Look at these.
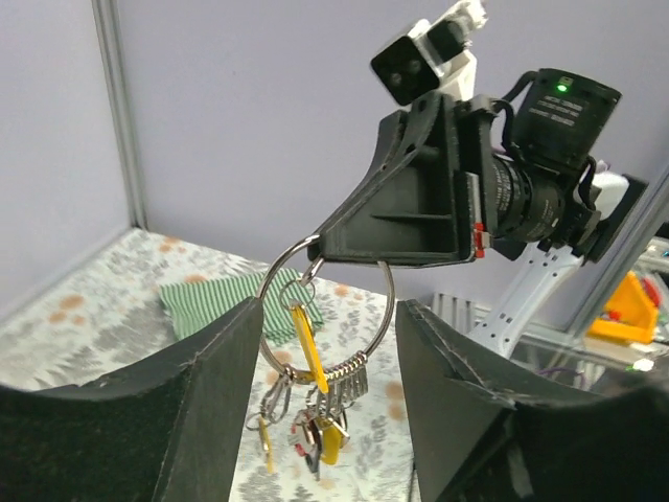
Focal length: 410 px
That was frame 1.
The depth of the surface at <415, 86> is 27.5 cm.
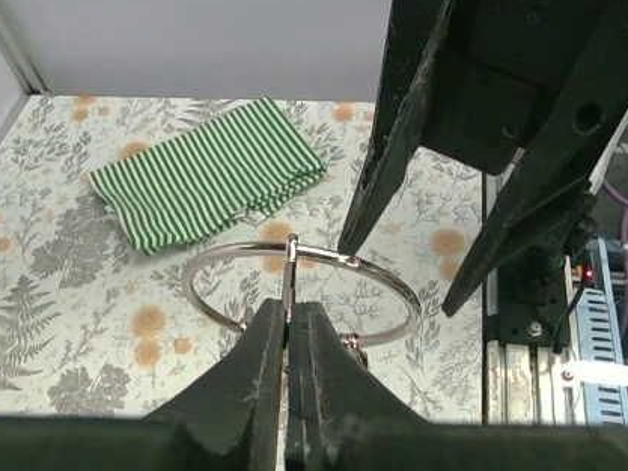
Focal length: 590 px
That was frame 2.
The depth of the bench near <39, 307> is 68.8 cm.
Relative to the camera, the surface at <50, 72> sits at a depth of 96.1 cm.
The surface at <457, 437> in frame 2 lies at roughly 3.3 cm from the camera.
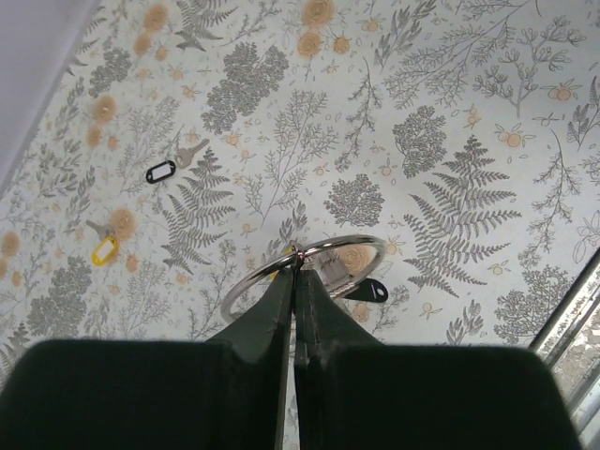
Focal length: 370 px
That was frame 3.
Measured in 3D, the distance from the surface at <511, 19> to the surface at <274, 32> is 25.6 cm.
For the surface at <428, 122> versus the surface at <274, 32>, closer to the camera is the surface at <428, 122>.
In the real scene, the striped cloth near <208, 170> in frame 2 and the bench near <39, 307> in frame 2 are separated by 27.0 cm, point to point.
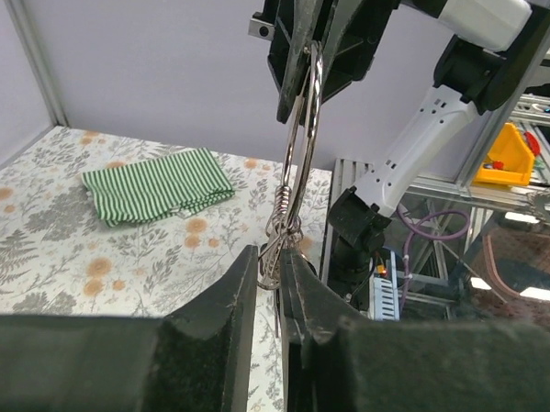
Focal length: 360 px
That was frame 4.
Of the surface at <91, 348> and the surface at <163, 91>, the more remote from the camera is the surface at <163, 91>.
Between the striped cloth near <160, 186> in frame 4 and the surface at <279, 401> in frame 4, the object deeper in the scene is the striped cloth near <160, 186> in frame 4.
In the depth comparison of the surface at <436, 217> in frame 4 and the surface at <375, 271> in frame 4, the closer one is the surface at <375, 271> in frame 4.
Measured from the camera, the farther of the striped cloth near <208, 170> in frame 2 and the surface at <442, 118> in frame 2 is the striped cloth near <208, 170> in frame 2.
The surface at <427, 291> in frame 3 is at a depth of 35.9 cm.
